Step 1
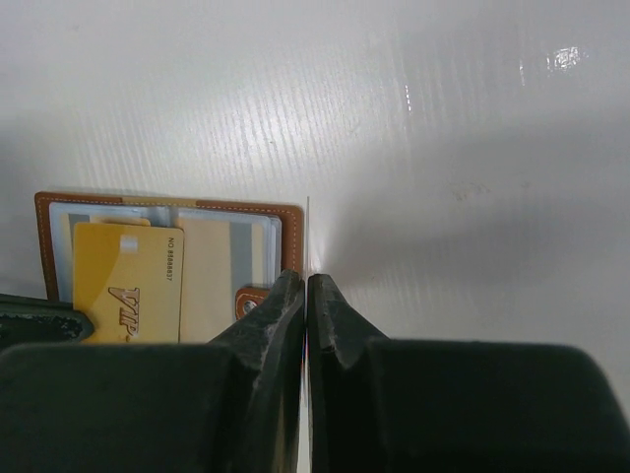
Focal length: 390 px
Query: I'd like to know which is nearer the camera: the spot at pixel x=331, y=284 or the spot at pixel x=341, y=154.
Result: spot at pixel x=331, y=284
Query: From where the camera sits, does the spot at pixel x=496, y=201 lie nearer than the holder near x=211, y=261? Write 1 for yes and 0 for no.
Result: 1
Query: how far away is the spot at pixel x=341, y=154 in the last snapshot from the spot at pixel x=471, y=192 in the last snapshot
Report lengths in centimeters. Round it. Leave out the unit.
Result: 6
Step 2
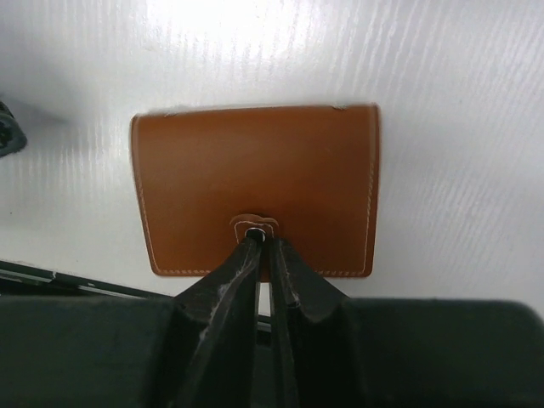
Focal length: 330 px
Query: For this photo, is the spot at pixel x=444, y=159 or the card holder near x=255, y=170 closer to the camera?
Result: card holder near x=255, y=170
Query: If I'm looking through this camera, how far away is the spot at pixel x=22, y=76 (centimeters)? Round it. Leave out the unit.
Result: 15
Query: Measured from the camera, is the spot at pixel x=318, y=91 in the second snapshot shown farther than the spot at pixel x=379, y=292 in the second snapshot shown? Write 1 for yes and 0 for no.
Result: 0
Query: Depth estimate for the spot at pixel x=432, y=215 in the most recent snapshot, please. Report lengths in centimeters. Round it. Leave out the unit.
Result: 17
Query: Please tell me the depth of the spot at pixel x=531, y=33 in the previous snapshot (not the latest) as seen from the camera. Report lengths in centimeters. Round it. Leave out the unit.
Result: 16
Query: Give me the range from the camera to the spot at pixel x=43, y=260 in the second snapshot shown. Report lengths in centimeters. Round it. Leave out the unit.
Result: 18
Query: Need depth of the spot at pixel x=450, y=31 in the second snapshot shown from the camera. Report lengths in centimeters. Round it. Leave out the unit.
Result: 14
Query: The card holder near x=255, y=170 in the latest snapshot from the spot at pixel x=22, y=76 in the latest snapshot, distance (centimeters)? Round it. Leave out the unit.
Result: 11
